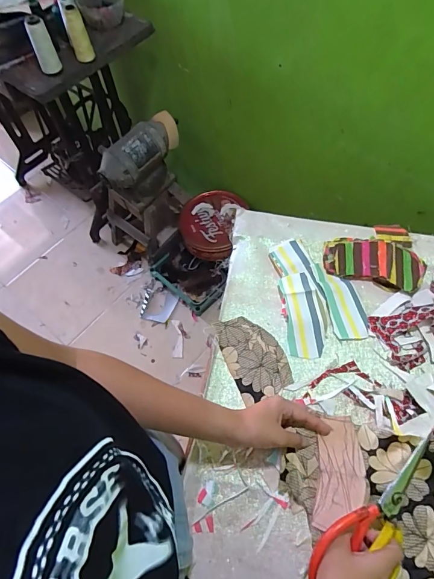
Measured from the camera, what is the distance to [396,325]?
55.0 cm

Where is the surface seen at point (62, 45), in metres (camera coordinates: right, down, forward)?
(-0.392, -0.618, 0.939)

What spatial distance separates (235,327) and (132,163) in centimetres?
72.0

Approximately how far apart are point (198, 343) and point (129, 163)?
2.144 ft

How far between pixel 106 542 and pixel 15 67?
3.482 feet

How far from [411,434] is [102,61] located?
3.470 ft

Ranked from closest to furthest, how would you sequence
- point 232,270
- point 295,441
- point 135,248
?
point 295,441 < point 232,270 < point 135,248

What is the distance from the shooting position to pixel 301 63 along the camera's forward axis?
2.825ft

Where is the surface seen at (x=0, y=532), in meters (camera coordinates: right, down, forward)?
(-0.096, 0.108, 0.164)

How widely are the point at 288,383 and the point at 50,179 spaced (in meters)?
1.59

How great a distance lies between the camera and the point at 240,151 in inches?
48.16

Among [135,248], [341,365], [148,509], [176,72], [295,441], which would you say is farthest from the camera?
[135,248]

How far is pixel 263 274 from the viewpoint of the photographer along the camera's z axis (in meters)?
0.61

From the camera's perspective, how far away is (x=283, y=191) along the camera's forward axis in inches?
47.86

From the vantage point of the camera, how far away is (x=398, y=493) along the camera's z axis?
1.308 feet

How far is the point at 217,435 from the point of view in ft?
1.37

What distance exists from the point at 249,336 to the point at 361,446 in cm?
20.7

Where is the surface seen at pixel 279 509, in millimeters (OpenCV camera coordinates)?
(77, 269, 452)

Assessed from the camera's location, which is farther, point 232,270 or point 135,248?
point 135,248

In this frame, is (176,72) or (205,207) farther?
(205,207)

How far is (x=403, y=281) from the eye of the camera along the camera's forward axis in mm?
564

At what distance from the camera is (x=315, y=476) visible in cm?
46.0
